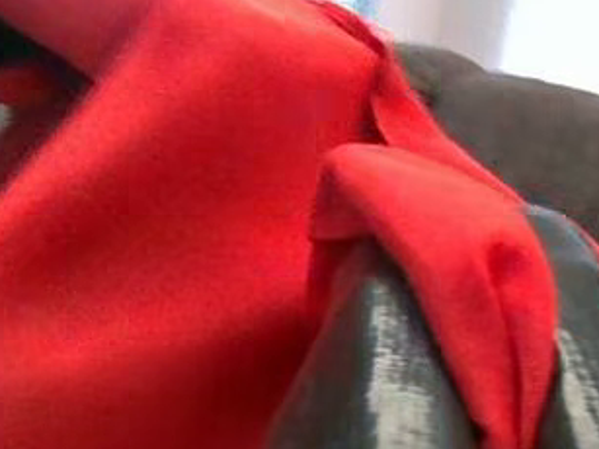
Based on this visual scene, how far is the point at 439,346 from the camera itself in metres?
0.058

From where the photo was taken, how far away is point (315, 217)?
0.084 meters

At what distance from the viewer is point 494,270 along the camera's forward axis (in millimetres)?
60

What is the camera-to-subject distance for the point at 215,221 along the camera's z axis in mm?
104

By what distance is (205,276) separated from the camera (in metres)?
0.102

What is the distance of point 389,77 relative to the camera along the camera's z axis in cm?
12.2

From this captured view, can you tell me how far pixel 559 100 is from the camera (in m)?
0.649
